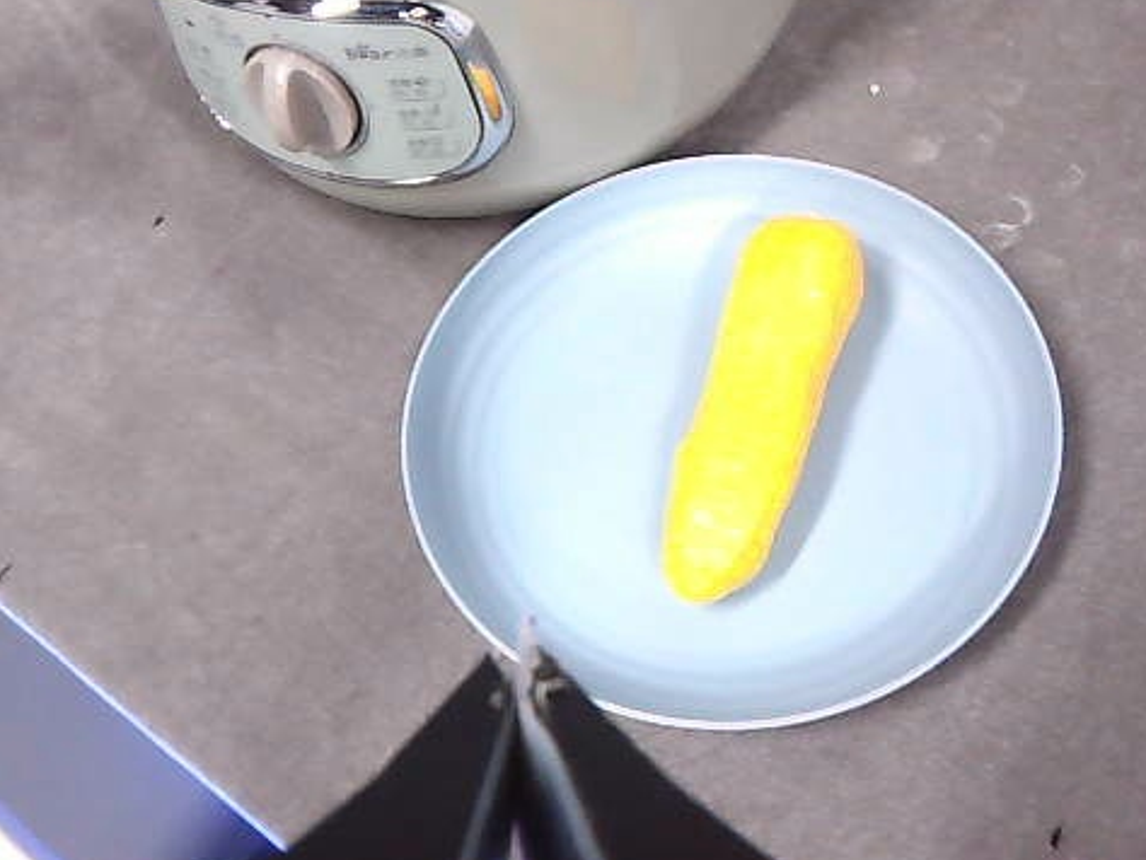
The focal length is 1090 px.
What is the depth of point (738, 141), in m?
0.41
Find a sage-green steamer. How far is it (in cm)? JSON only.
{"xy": [622, 37], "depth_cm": 33.7}
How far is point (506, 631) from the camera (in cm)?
32.8
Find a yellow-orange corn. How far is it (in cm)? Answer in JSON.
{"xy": [765, 409], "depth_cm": 32.8}
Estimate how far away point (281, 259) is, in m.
0.43
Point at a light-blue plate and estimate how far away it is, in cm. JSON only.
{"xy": [504, 423], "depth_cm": 37.0}
